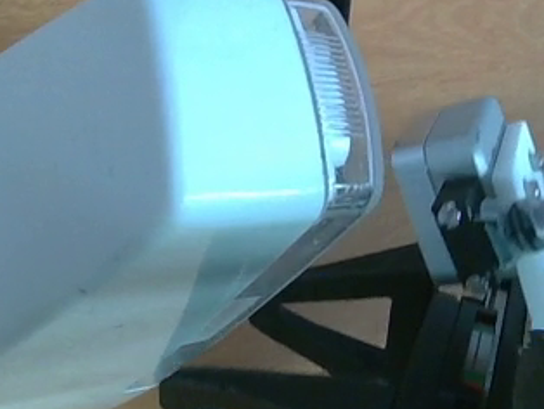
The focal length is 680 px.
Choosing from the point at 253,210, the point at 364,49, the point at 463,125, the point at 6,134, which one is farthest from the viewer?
the point at 364,49

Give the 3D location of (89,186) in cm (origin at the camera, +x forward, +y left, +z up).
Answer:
(9.6, 2.7, 0.3)

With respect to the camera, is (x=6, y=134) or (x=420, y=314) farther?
(x=420, y=314)

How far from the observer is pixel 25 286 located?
0.11 metres

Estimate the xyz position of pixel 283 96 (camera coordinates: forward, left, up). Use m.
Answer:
(0.097, -0.001, 0.016)

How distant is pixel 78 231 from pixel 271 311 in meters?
0.18

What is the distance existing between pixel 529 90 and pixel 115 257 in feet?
1.53

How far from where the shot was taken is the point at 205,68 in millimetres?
90

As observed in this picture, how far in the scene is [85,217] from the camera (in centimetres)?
9.7

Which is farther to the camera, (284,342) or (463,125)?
(284,342)

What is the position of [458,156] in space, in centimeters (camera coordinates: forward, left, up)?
(17.1, -4.5, 1.2)

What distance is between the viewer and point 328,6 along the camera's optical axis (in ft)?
0.36

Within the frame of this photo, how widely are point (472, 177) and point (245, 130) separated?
0.09 m

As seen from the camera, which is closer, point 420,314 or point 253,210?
point 253,210

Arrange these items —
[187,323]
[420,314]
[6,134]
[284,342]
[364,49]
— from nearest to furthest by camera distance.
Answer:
[6,134]
[187,323]
[420,314]
[284,342]
[364,49]

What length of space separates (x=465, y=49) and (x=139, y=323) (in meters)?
0.40

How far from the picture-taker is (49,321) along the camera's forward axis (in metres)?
0.11

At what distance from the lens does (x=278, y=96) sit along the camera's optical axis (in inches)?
3.78

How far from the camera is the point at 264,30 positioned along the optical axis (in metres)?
0.10

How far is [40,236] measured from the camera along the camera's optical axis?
4.16 inches

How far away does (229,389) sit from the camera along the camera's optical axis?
203 mm

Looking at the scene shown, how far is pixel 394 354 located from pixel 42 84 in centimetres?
18.4

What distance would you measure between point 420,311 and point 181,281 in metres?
0.15
